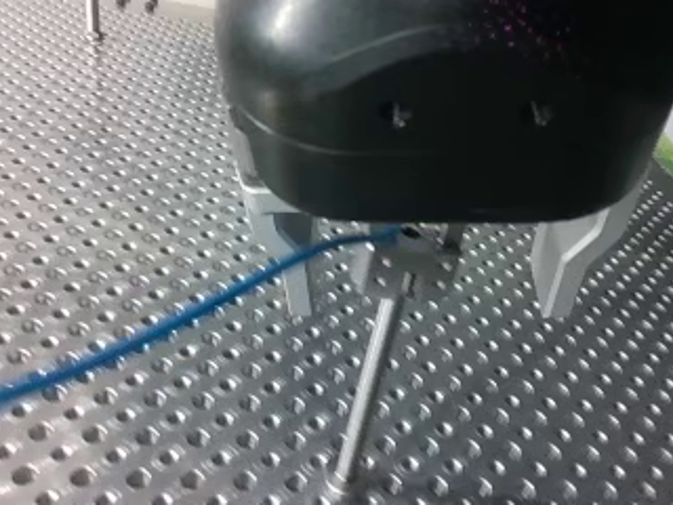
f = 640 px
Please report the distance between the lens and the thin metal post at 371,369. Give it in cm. Its depth is about 22.5 cm.
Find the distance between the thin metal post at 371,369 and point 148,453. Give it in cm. My estimate is 10.1 cm.
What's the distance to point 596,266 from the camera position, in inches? 17.1 in from the camera.
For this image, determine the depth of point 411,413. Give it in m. Approximately 0.297 m.
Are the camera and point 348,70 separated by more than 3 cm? Yes
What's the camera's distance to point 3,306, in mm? About 315 mm.
